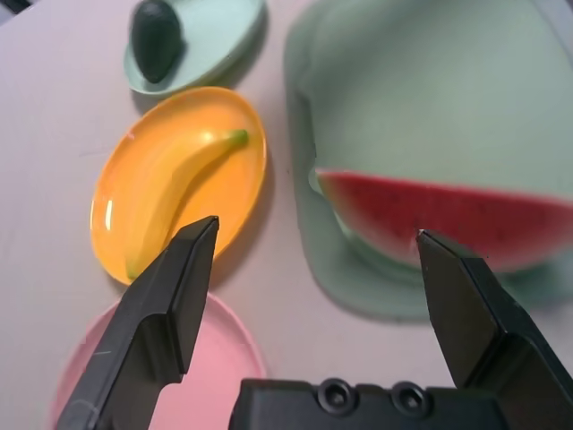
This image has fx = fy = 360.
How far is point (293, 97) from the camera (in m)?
0.330
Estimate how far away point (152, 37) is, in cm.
37.5
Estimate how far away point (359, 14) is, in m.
0.330
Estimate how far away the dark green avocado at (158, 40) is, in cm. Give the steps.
True size ~ 5.3 cm
Endpoints: (132, 43), (180, 38)
Size in pixels = sqrt((180 - 132)**2 + (43 - 38)**2) = 48 px
Depth = focal length * true size / size in pixels = 360 * 5.3 / 48 = 39.8 cm
